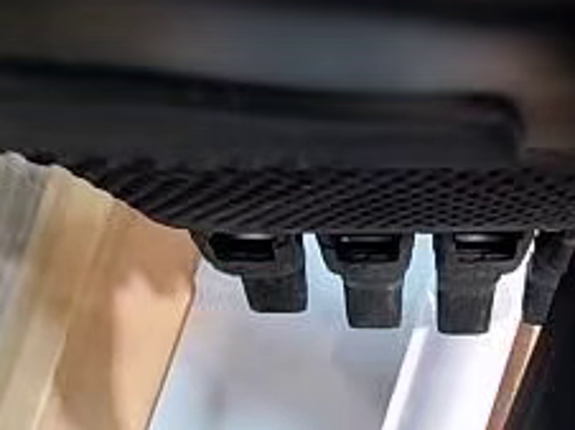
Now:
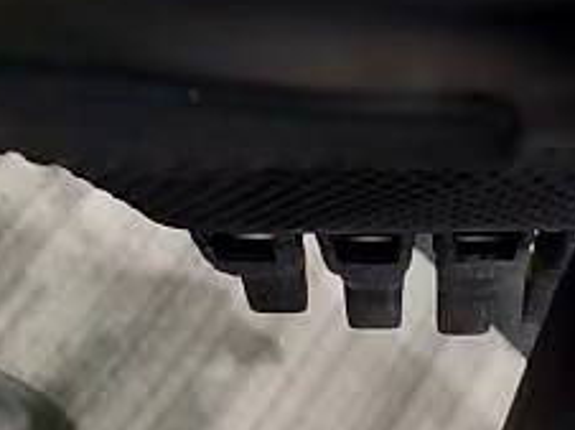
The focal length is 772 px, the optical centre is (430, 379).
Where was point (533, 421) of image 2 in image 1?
on the gripper
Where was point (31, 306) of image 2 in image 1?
out of view
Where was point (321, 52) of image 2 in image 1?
on the gripper
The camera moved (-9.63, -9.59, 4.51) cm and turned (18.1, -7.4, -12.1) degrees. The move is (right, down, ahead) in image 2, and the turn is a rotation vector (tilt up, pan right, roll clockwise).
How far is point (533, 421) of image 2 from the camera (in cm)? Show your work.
Match in image 1: it moves with the camera, so can't triangulate
Depth by eye ≈ 7.5 cm
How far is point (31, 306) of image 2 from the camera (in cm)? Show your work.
Match in image 1: out of view, so can't triangulate
Depth by eye ≈ 50.3 cm
